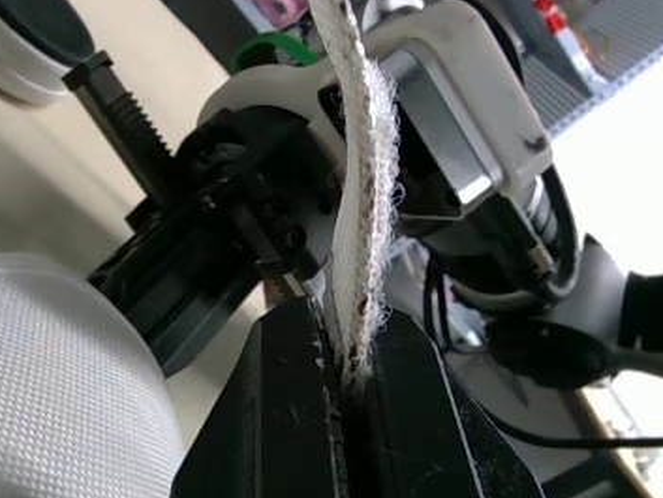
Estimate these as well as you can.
Is it the spot at (564, 271) or the spot at (513, 474) that's closer to the camera? The spot at (513, 474).
If I'm looking through this camera, how far away is the spot at (547, 299)? About 13.2 inches.
Please estimate how far the spot at (166, 425) lies from the spot at (216, 470). About 2.9 inches.
What is the range offset of the spot at (40, 126) behind the spot at (277, 382)? About 8.5 inches.
How far from the camera would you say the spot at (216, 470) is? About 2.5 inches.
the depth at the spot at (166, 425)? About 5.2 inches.
